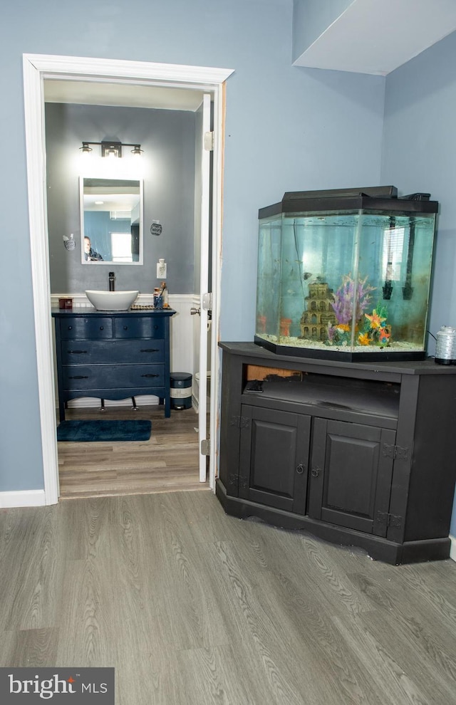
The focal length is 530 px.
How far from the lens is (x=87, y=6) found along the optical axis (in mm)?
2578

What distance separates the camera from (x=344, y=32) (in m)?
2.38

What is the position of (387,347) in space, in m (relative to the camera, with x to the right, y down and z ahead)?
(0.73, -0.02, 2.43)

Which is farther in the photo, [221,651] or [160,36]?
[160,36]

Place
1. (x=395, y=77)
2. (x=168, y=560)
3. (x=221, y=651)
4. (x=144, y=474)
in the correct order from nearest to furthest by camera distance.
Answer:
(x=221, y=651) → (x=168, y=560) → (x=395, y=77) → (x=144, y=474)

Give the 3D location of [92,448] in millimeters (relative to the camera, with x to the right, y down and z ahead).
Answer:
(-967, 686, 3799)

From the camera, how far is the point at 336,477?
248cm

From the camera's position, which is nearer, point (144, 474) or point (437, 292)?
point (437, 292)

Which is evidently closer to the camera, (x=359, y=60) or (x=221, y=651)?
(x=221, y=651)

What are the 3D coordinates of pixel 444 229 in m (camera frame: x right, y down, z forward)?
(1.00, -0.57, 2.44)

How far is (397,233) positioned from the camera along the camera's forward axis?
93.4 inches

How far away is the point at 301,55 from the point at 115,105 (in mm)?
2521

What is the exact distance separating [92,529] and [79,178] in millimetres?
3307

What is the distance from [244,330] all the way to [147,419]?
6.26 ft

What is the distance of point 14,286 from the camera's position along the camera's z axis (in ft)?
8.90

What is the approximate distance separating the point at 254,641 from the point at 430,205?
1.91 m

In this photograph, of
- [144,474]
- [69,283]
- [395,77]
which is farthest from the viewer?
[69,283]

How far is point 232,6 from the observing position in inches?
107

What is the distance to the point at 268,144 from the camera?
113 inches

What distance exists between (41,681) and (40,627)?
0.88 ft

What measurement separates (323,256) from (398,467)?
3.28 ft

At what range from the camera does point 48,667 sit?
1.71 metres

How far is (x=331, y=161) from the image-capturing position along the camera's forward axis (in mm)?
2959
